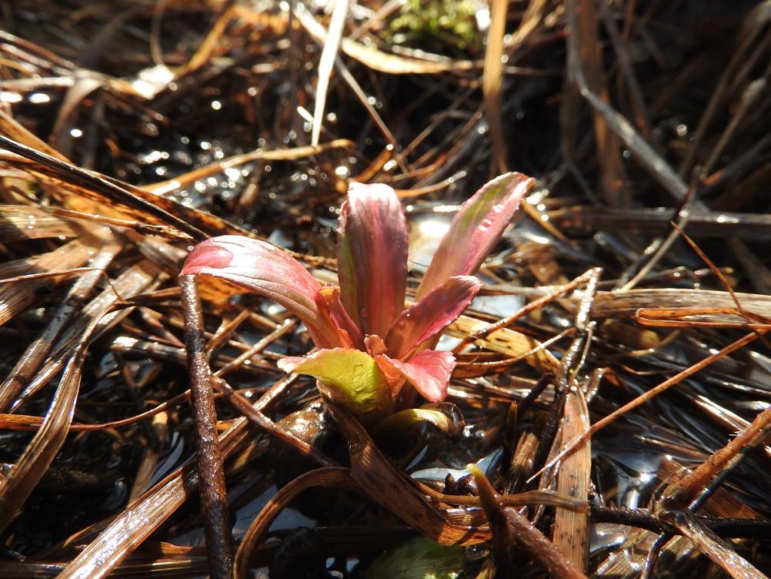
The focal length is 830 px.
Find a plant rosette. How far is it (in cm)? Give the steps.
Position in the image: (375, 296)
Opposite edges: (181, 272), (532, 182)
Apparent span = sqrt((532 - 181)**2 + (272 - 182)**2) = 362 px
True span ~ 5.2 cm
Distance from the camera = focal length * true span / apparent span = 830 * 5.2 / 362 = 11.9 cm
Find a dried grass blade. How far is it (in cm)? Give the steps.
Position in the image: (652, 394)
Opposite edges: (533, 476), (765, 329)
Apparent span = sqrt((765 - 533)**2 + (476 - 329)**2) = 275 px
True span ~ 3.9 cm
Distance from the camera = focal length * true span / apparent span = 830 * 3.9 / 275 = 11.8 cm
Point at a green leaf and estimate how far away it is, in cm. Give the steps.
Position in the image: (475, 230)
Opposite edges: (418, 298), (522, 175)
Apparent span = sqrt((522 - 418)**2 + (298 - 175)**2) = 161 px
True span ~ 2.4 cm
Distance from the camera = focal length * true span / apparent span = 830 * 2.4 / 161 = 12.4 cm
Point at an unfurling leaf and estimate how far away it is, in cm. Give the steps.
Position in the image: (265, 279)
Opposite edges: (202, 242), (344, 340)
Apparent span = sqrt((344 - 202)**2 + (340 - 242)**2) = 173 px
True span ~ 2.3 cm
Distance from the camera = focal length * true span / apparent span = 830 * 2.3 / 173 = 11.0 cm
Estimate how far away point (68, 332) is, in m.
0.128
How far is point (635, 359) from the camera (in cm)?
13.9
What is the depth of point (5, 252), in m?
0.141
